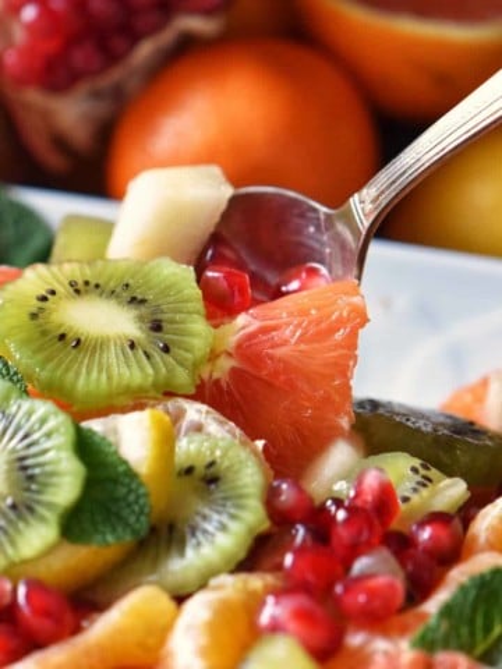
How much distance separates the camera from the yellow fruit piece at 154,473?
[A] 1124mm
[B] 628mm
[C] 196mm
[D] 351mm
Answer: D
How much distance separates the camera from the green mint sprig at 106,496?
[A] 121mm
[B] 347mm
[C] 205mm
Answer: B
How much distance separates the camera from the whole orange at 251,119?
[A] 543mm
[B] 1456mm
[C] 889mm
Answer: A
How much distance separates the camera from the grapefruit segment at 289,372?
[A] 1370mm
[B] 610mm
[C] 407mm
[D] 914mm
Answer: C
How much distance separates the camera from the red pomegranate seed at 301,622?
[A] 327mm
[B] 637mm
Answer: A
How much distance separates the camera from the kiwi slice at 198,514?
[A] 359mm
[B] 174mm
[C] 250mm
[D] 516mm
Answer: A
